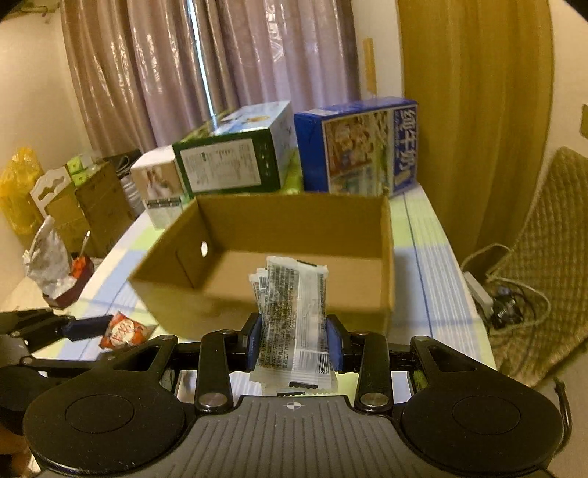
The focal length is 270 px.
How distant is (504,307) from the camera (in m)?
0.645

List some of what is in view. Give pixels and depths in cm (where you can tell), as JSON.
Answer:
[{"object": "red packet", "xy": [125, 333], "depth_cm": 19.3}, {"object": "yellow bag", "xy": [18, 187]}, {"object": "cardboard box", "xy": [226, 312], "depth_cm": 29.5}]

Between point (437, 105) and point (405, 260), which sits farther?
point (437, 105)

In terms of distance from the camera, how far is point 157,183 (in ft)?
1.821

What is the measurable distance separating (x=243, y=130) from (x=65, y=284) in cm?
104.7

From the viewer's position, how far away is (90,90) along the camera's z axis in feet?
3.989

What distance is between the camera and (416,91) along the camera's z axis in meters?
0.528

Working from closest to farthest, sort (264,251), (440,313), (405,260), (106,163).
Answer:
(440,313), (405,260), (264,251), (106,163)

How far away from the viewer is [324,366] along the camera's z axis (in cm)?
12.9

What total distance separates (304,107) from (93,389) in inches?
58.92

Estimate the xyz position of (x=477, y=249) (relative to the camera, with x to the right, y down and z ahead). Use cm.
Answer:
(64.4, -1.6, 80.1)

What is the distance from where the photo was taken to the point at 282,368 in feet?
0.418

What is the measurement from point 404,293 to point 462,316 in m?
0.102

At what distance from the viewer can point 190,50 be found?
1081 mm

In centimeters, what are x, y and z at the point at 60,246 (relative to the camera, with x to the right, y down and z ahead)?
(-105.4, -3.2, 91.4)

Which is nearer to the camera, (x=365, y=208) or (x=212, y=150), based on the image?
(x=365, y=208)

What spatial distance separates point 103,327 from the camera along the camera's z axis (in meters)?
0.194

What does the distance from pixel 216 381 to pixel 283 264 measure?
97 mm
